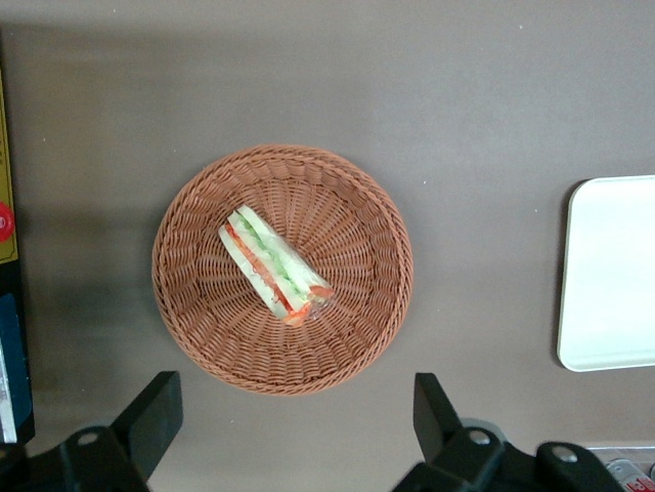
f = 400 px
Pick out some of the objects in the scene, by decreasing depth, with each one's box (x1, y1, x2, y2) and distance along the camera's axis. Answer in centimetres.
white tray: [558, 175, 655, 371], 54.5 cm
wicker basket: [152, 146, 412, 395], 47.8 cm
wrapped sandwich: [219, 205, 334, 327], 39.8 cm

